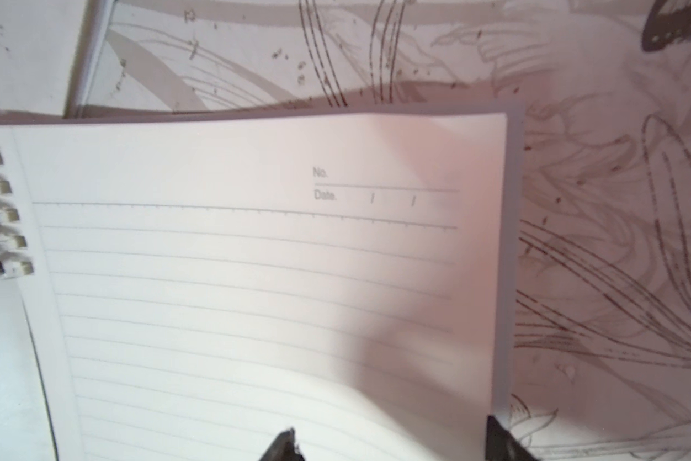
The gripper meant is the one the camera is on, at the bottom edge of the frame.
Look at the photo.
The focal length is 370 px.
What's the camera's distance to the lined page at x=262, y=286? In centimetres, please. 11.9 centimeters
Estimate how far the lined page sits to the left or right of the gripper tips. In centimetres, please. left by 4.2 centimeters
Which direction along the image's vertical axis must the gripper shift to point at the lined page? up
